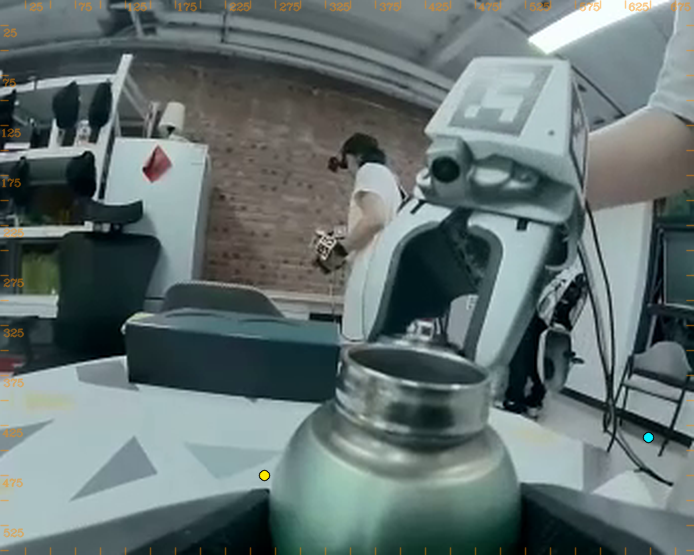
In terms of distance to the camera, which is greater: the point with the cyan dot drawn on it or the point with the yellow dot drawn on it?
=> the point with the cyan dot drawn on it
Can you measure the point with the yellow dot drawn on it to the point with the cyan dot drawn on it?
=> 3.401 m
